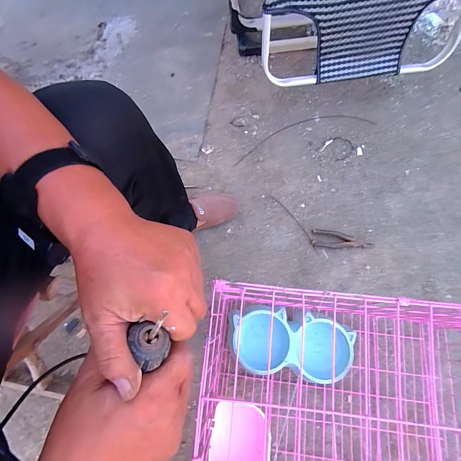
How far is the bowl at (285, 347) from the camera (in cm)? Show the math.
Edges: (228, 335), (353, 353)
Real span across the line of sight ≈ 28.7 cm
Apparent span = √((353 - 228)² + (353 - 335)²) = 126 px
Focal length ≈ 270 px
Distance = focal length × real span / apparent span = 270 × 28.7 / 126 = 61.5 cm
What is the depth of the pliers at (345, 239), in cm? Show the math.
Edges: (311, 237), (373, 244)
Real span across the line of sight ≈ 16.8 cm
Apparent span = √((373 - 311)² + (244 - 237)²) = 62 px
Distance = focal length × real span / apparent span = 270 × 16.8 / 62 = 73.2 cm
